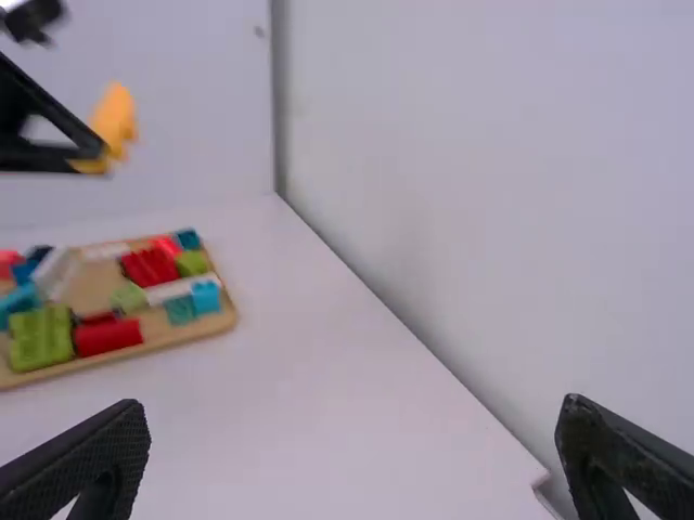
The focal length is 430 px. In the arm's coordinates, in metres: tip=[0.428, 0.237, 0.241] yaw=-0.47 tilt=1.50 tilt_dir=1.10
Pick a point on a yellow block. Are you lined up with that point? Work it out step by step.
Yellow block: pixel (114, 124)
Spot straight below the gripper: below the picture
Gap right in the picture ≈ -0.166 m
Gap up in the picture ≈ 0.238 m
Picture right, in the arm's axes = (cos(yaw), sin(yaw)) = (cos(-0.47), sin(-0.47)) = (0.892, -0.453)
Picture up, in the arm's axes = (-sin(yaw), cos(yaw)) = (0.453, 0.892)
Move = gap right × picture right + gap up × picture up = -0.166 × (0.892, -0.453) + 0.238 × (0.453, 0.892) = (-0.040, 0.287) m
Goal = tip + move = (0.428, 0.237) + (-0.040, 0.287) = (0.388, 0.524) m
Length of the move = √((-0.040)² + 0.287²) = 0.290 m
Lined up (within 0.02 m)? 0.290 ≥ 0.02, so no
